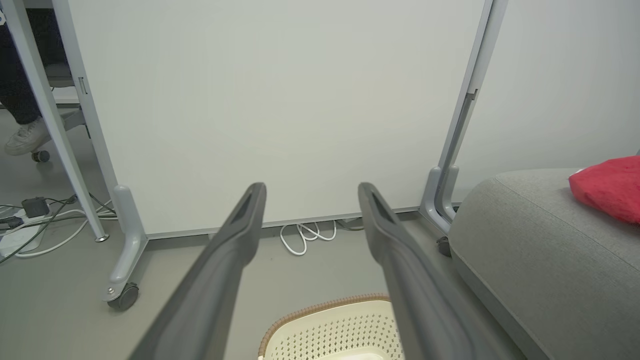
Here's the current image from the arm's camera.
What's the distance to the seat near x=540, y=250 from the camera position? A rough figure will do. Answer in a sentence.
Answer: From where the picture was taken, the seat near x=540, y=250 is about 17 in away.
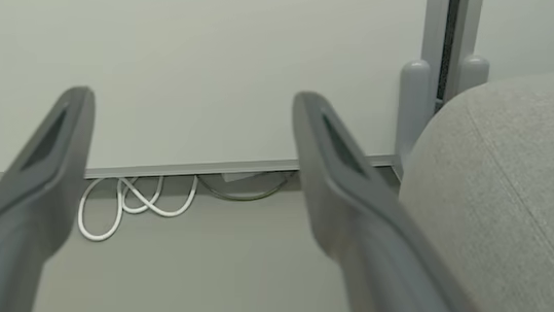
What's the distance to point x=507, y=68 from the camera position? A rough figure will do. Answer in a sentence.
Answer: From where the picture was taken, point x=507, y=68 is about 30 in away.
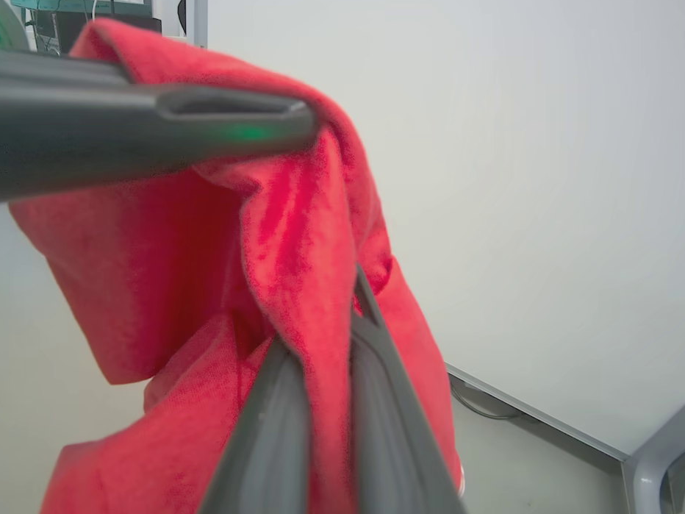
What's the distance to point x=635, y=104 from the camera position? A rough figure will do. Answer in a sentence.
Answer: From where the picture was taken, point x=635, y=104 is about 16 in away.
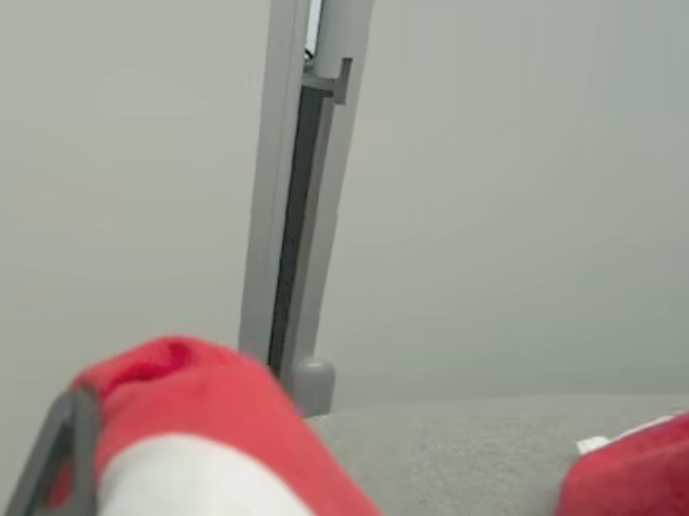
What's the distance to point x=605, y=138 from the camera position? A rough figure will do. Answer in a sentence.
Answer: From where the picture was taken, point x=605, y=138 is about 29 in away.
